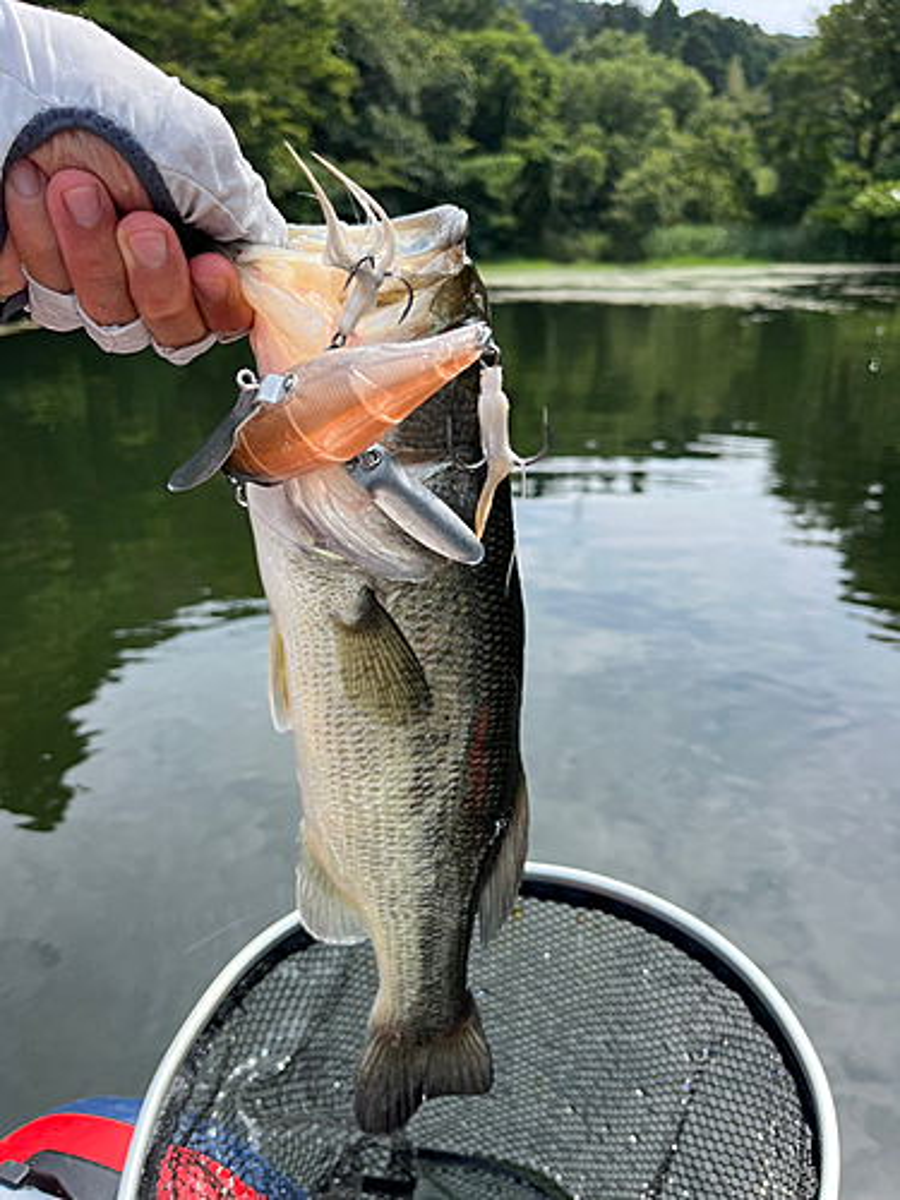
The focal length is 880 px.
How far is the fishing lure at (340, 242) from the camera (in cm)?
27.6
